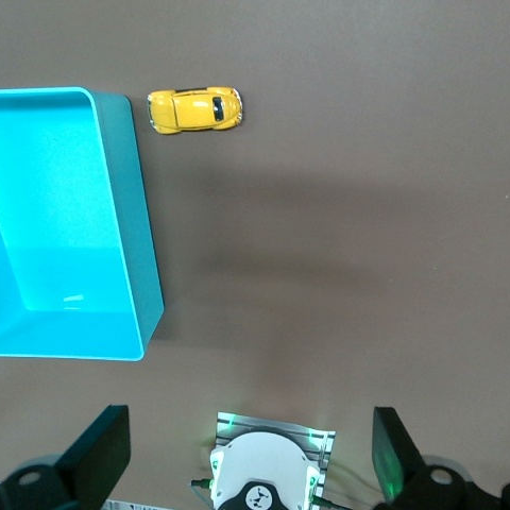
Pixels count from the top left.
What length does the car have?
107 millimeters
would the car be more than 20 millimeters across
Yes
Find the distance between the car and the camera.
460 millimeters
